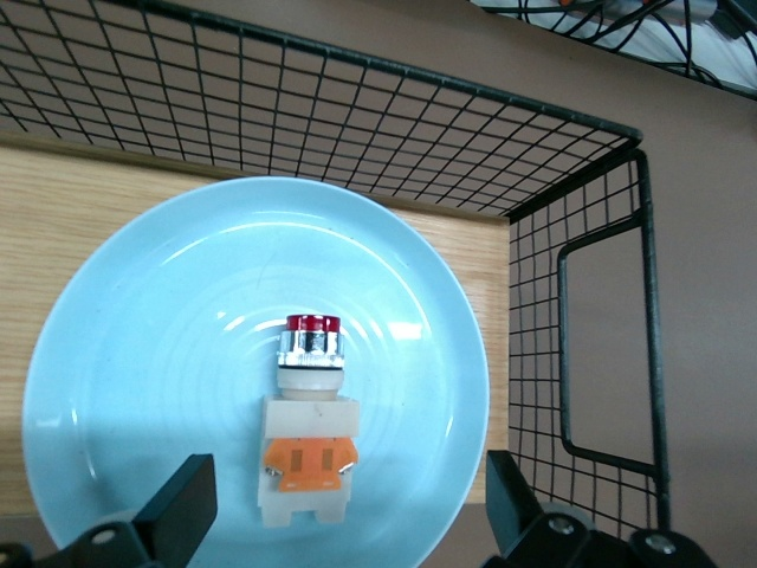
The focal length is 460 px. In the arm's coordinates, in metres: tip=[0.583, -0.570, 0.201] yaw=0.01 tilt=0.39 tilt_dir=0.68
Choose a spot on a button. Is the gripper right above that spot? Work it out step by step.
Button: at (310, 426)
Going straight down, the gripper lands at: (335, 446)
Offset right in the image ≈ -0.010 m
Offset up in the image ≈ 0.008 m
Image right, in the arm's axes = (cos(yaw), sin(yaw)) = (cos(0.01), sin(0.01)) = (1.000, 0.010)
Image up, in the arm's axes = (-sin(yaw), cos(yaw)) = (-0.010, 1.000)
Move = offset right * image right + offset up * image up = -0.010 * (1.000, 0.010) + 0.008 * (-0.010, 1.000) = (-0.010, 0.008) m
Goal = tip + move = (0.583, -0.570) + (-0.010, 0.008) = (0.573, -0.562) m
Length of the move = sqrt((-0.010)^2 + 0.008^2) = 0.013 m
Lined up (within 0.02 m)? 0.013 < 0.02, so yes
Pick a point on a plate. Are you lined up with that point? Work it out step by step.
Plate: at (130, 355)
Going straight down, the gripper lands at: (335, 446)
Offset right in the image ≈ -0.084 m
Offset up in the image ≈ 0.040 m
Image right, in the arm's axes = (cos(yaw), sin(yaw)) = (cos(0.01), sin(0.01)) = (1.000, 0.010)
Image up, in the arm's axes = (-sin(yaw), cos(yaw)) = (-0.010, 1.000)
Move = offset right * image right + offset up * image up = -0.084 * (1.000, 0.010) + 0.040 * (-0.010, 1.000) = (-0.084, 0.039) m
Goal = tip + move = (0.583, -0.570) + (-0.084, 0.039) = (0.499, -0.531) m
Length of the move = sqrt((-0.084)^2 + 0.039^2) = 0.093 m
Lined up (within 0.02 m)? 0.093 >= 0.02, so no
